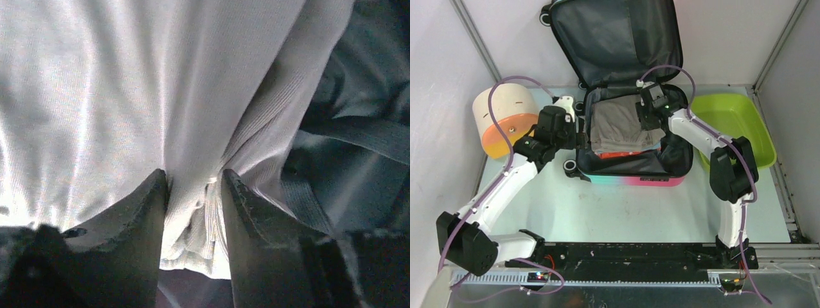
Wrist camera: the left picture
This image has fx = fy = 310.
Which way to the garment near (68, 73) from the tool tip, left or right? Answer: left
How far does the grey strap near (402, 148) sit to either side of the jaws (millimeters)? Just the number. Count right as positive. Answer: 131
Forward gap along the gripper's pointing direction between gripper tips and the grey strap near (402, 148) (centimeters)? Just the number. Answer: 3.4
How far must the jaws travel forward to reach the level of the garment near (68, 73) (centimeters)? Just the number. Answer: 4.2
